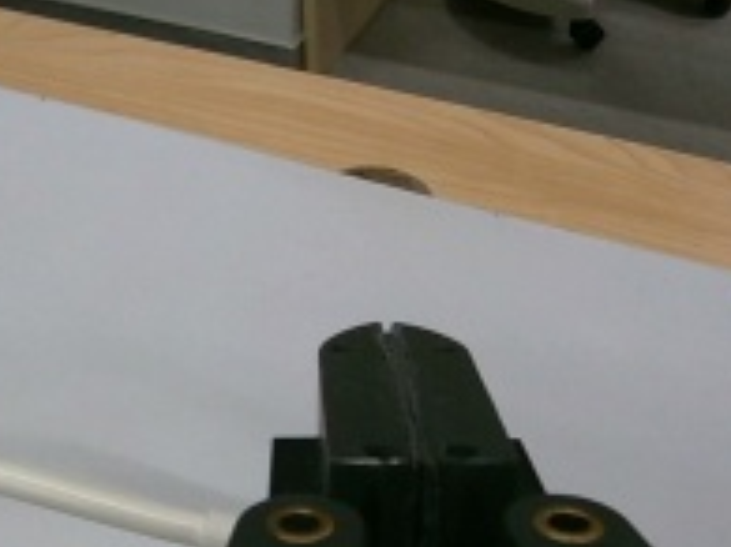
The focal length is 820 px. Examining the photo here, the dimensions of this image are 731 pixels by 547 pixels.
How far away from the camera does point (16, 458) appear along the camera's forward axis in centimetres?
21.5

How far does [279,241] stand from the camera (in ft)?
0.938

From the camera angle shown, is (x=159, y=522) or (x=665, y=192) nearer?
(x=159, y=522)

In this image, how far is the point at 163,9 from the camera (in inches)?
61.36

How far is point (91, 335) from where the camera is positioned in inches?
9.86

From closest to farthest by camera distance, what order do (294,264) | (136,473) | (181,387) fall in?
(136,473)
(181,387)
(294,264)

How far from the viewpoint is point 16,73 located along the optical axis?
410 mm

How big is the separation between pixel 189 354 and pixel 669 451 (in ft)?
0.462

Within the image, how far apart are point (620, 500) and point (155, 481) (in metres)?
0.123

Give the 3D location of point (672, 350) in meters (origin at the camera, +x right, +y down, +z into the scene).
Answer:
(0.093, 0.024, 0.253)

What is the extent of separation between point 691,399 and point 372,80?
1.409m

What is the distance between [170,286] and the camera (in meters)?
0.268

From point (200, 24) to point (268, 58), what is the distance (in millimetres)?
147

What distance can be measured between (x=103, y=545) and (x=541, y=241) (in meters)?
0.175

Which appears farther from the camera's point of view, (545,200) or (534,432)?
(545,200)

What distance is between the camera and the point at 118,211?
0.975 ft

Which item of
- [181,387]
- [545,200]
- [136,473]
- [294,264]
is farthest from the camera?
[545,200]

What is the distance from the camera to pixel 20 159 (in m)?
0.319

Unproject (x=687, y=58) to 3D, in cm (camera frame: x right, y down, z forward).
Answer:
(63.1, -42.0, 167.9)

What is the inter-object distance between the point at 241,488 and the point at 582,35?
1.623 metres

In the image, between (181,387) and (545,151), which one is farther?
(545,151)

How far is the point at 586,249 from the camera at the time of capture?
0.938ft

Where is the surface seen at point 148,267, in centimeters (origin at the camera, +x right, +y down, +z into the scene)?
(-7.4, -0.2, 27.5)
